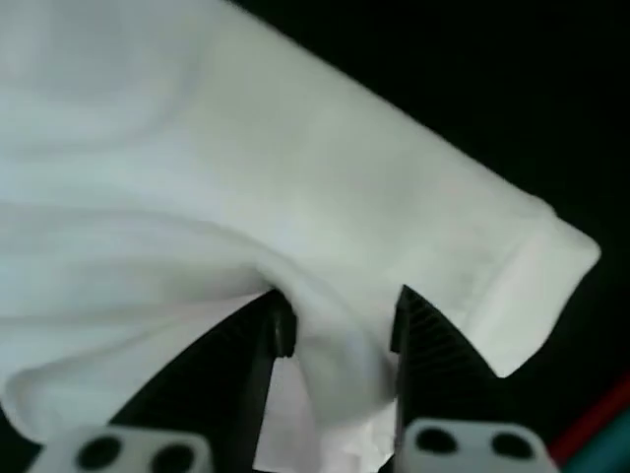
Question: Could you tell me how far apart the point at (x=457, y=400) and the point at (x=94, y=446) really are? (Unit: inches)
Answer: Somewhere around 3 inches.

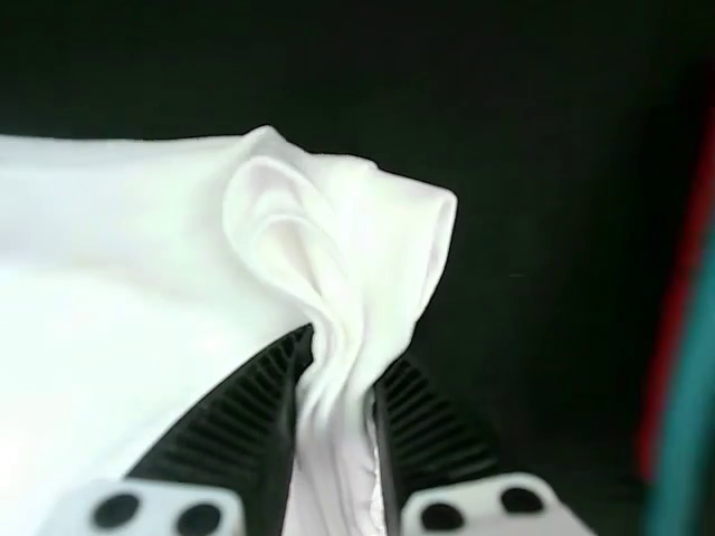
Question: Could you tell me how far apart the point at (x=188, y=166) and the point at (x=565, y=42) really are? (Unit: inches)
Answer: Somewhere around 4 inches.

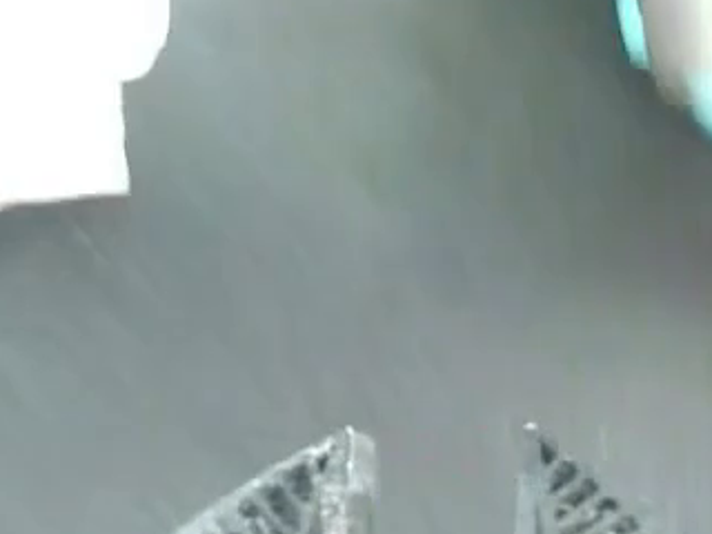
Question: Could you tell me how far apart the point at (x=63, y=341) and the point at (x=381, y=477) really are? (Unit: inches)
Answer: Somewhere around 3 inches.

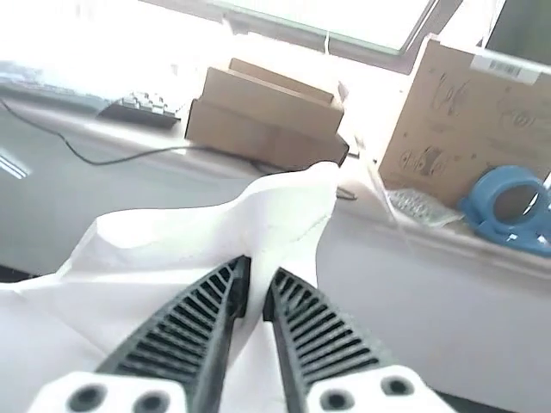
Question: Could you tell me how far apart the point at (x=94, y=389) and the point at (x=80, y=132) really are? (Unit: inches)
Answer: Somewhere around 17 inches.

